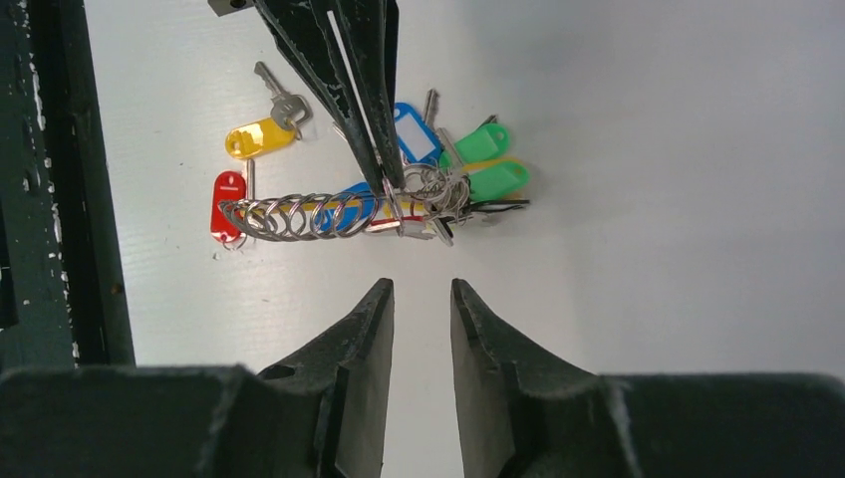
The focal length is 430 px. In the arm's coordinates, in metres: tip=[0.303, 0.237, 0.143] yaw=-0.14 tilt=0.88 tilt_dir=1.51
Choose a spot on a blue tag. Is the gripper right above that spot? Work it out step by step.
Blue tag: pixel (421, 146)
Going straight down, the gripper lands at: (440, 263)
Error right in the image ≈ -0.013 m
Error up in the image ≈ 0.075 m
Image right, in the arm's axes = (cos(yaw), sin(yaw)) = (cos(-0.14), sin(-0.14)) = (0.990, -0.140)
Image up, in the arm's axes = (-sin(yaw), cos(yaw)) = (0.140, 0.990)
Move = error right × image right + error up × image up = -0.013 × (0.990, -0.140) + 0.075 × (0.140, 0.990) = (-0.002, 0.076) m
New position = tip + move = (0.303, 0.237) + (-0.002, 0.076) = (0.301, 0.313) m
Distance to move = √((-0.002)² + 0.076²) = 0.076 m
Lined up (within 0.02 m)? 0.076 ≥ 0.02, so no
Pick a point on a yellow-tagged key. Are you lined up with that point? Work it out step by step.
Yellow-tagged key: pixel (256, 138)
Going straight down, the gripper lands at: (440, 263)
Error right in the image ≈ -0.124 m
Error up in the image ≈ 0.083 m
Image right, in the arm's axes = (cos(yaw), sin(yaw)) = (cos(-0.14), sin(-0.14)) = (0.990, -0.140)
Image up, in the arm's axes = (-sin(yaw), cos(yaw)) = (0.140, 0.990)
Move = error right × image right + error up × image up = -0.124 × (0.990, -0.140) + 0.083 × (0.140, 0.990) = (-0.111, 0.100) m
New position = tip + move = (0.303, 0.237) + (-0.111, 0.100) = (0.192, 0.337) m
Distance to move = √((-0.111)² + 0.100²) = 0.149 m
Lined up (within 0.02 m)? 0.149 ≥ 0.02, so no
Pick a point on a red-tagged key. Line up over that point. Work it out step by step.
Red-tagged key: pixel (230, 184)
Going straight down, the gripper lands at: (440, 263)
Error right in the image ≈ -0.143 m
Error up in the image ≈ 0.053 m
Image right, in the arm's axes = (cos(yaw), sin(yaw)) = (cos(-0.14), sin(-0.14)) = (0.990, -0.140)
Image up, in the arm's axes = (-sin(yaw), cos(yaw)) = (0.140, 0.990)
Move = error right × image right + error up × image up = -0.143 × (0.990, -0.140) + 0.053 × (0.140, 0.990) = (-0.134, 0.072) m
New position = tip + move = (0.303, 0.237) + (-0.134, 0.072) = (0.169, 0.309) m
Distance to move = √((-0.134)² + 0.072²) = 0.152 m
Lined up before moving (within 0.02 m)? 0.152 ≥ 0.02, so no
